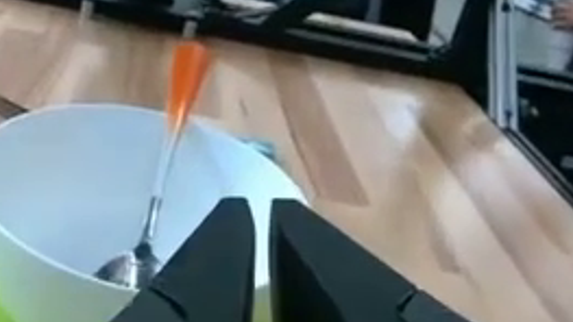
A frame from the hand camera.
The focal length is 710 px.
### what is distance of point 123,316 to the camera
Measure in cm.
6.8 cm, roughly.

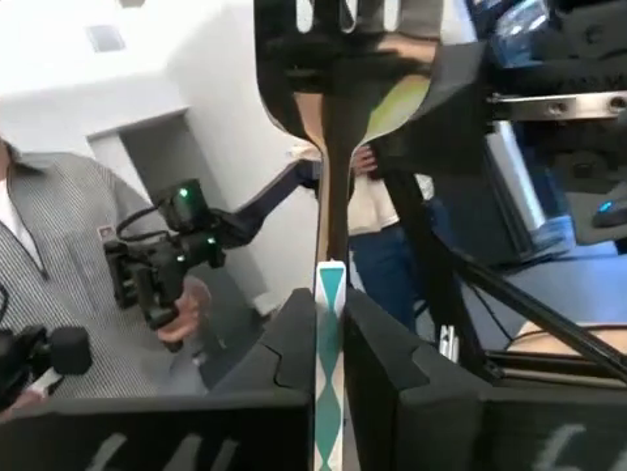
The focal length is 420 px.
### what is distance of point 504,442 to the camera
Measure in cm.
3.6 cm, roughly.

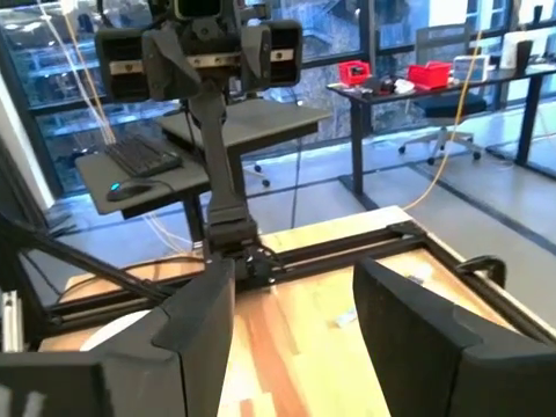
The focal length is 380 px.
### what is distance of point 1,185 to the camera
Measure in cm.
269.3 cm, roughly.

